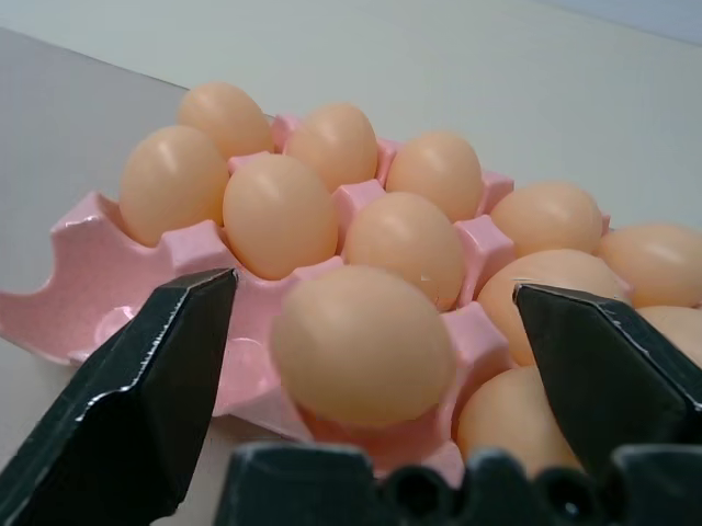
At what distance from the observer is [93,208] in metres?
0.149

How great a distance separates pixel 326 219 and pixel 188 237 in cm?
4.8

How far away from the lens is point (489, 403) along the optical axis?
0.109 meters

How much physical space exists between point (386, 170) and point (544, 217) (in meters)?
0.067

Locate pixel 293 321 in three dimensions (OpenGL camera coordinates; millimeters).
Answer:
(-13, -15, -113)

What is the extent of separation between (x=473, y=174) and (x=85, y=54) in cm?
28.6

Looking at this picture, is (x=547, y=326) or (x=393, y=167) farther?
(x=393, y=167)

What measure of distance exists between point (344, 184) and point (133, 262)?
0.087 m

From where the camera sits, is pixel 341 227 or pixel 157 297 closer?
pixel 157 297

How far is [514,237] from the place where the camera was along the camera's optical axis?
0.535 ft

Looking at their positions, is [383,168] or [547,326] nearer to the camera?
[547,326]

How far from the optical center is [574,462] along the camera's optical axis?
9.4 centimetres

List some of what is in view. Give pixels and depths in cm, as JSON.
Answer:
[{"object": "egg", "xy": [362, 345], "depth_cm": 10.4}]

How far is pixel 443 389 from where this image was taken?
11.6 cm

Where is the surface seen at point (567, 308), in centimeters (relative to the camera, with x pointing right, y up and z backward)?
(4.3, -0.9, -8.2)

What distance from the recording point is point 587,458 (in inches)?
2.98

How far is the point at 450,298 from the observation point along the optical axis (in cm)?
14.8

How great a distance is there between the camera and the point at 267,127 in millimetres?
200
